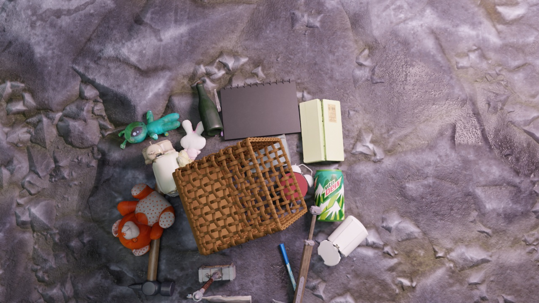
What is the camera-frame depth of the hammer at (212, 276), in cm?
96.2
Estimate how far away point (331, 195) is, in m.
1.061
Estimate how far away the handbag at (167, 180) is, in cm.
107.9
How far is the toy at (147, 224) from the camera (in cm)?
107.2
